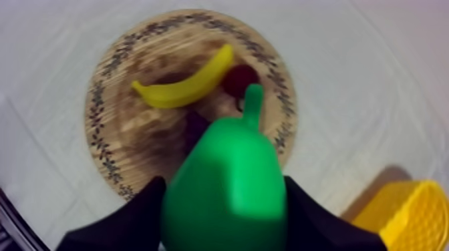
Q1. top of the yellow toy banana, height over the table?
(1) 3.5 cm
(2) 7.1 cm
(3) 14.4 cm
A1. 1

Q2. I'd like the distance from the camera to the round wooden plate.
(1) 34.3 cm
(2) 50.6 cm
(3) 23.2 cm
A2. 1

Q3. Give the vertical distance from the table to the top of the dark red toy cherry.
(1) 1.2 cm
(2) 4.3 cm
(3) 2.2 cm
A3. 2

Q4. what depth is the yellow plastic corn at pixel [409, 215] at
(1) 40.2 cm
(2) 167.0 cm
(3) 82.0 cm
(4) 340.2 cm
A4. 1

